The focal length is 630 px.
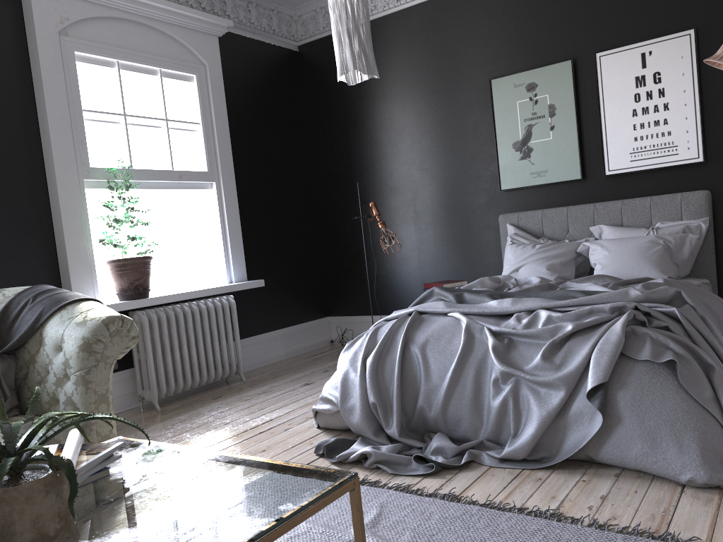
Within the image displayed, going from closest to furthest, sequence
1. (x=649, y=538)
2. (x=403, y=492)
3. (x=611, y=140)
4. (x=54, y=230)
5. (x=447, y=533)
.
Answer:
(x=649, y=538) → (x=447, y=533) → (x=403, y=492) → (x=54, y=230) → (x=611, y=140)

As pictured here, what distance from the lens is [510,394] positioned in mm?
3192

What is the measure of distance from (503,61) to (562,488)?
4397 millimetres

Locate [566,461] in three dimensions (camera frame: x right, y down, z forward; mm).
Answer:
(1011, 880, 3086)

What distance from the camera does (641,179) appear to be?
17.7 ft

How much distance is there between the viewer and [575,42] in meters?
5.56

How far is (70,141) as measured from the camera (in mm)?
4804

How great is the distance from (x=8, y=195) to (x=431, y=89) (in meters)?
4.00

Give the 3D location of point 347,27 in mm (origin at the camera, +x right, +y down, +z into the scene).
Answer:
(-58, -1029, 2512)

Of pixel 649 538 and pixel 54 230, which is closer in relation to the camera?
pixel 649 538

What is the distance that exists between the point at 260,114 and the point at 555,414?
4882 mm

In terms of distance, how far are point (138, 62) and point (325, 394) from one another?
3.44 metres

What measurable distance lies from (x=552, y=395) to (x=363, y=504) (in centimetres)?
106

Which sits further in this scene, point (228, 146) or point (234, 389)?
point (228, 146)

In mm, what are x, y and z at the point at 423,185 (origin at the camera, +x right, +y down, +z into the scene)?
(657, -1026, 6579)

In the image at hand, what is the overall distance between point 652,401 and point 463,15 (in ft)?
15.0

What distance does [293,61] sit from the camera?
7228 mm

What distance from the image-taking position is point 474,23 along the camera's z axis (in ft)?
19.9

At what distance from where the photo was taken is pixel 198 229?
6367mm

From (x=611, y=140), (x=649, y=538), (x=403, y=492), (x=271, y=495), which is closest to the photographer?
(x=271, y=495)

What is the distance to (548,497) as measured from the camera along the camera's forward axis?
2714 millimetres

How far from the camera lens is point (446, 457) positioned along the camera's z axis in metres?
3.24

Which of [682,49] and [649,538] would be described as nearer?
[649,538]
